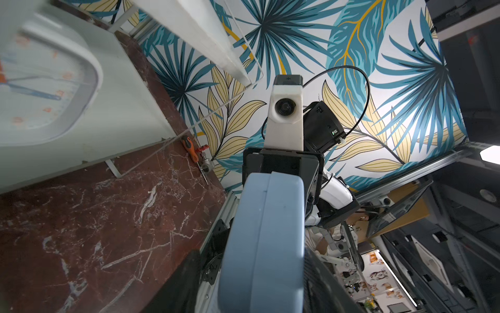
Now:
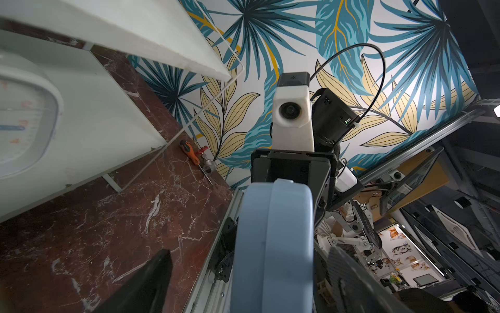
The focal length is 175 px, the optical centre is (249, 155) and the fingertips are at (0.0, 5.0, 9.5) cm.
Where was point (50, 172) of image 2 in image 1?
[68, 146]
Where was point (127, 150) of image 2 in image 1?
[140, 136]
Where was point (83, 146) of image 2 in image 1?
[100, 126]
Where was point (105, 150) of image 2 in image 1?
[120, 133]
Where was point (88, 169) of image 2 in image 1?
[103, 149]
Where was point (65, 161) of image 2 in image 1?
[83, 137]
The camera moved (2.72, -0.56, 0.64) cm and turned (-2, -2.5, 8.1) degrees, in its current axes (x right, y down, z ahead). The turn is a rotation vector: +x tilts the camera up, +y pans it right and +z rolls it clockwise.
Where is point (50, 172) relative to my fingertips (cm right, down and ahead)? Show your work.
In image 1: (68, 146)
Lens distortion: small
Corrected for the turn = (68, 146) rotated by (2, 2.5, -8.1) degrees = (83, 164)
Shift in x = 83 - 50 = 33 px
Pixels from centre = 83 - 249 = -166 px
Depth = (focal length × move right - pixels from centre × move ahead) / shift = (175 × 2.72 - (-166) × 0.64) / 33 = (476 - (-106.24)) / 33 = 582.24 / 33 = 17.6 cm
Right of the camera ≈ -20.1 cm
Down from the camera ≈ 1.5 cm
Offset = (right, down, depth) - fingertips = (-20.1, 1.5, 17.6) - (0.0, 5.0, 9.5) = (-20.1, -3.5, 8.1) cm
Between the fingers? no
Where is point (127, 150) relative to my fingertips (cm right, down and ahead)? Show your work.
In image 1: (140, 136)
Lens distortion: small
Corrected for the turn = (140, 136) rotated by (2, 2.5, -8.1) degrees = (148, 145)
Shift in x = 148 - 127 = 21 px
Pixels from centre = 148 - 249 = -101 px
Depth = (focal length × move right - pixels from centre × move ahead) / shift = (175 × 2.72 - (-101) × 0.64) / 21 = (476 - (-64.64)) / 21 = 540.64 / 21 = 25.7 cm
Right of the camera = (x - centre x) × depth / focal length = (127 - 249) × 25.7 / 175 = -17.9 cm
Down from the camera = (y - centre y) × depth / focal length = (150 - 155) × 25.7 / 175 = -0.7 cm
Offset = (right, down, depth) - fingertips = (-17.9, -0.7, 25.7) - (0.0, 5.0, 9.5) = (-17.9, -5.7, 16.2) cm
Between the fingers? no
